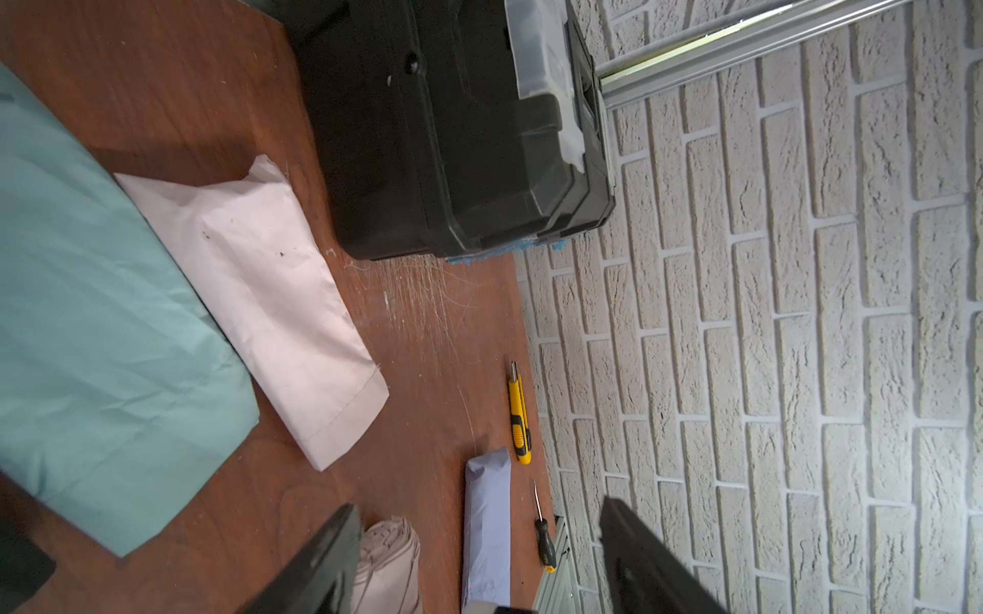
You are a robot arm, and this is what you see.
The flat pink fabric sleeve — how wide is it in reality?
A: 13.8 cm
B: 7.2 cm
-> B
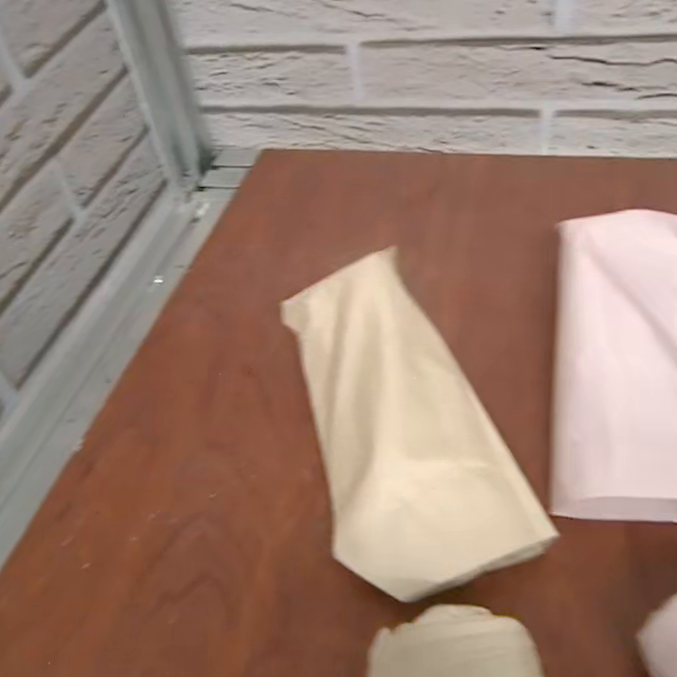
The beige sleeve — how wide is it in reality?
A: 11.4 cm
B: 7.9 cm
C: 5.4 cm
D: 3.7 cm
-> B
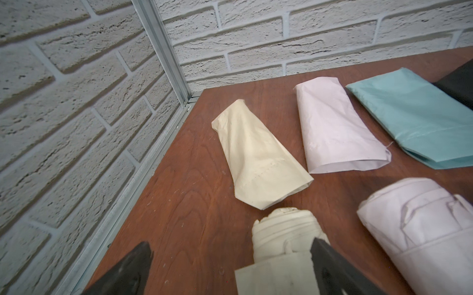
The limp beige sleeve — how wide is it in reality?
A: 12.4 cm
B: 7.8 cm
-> B
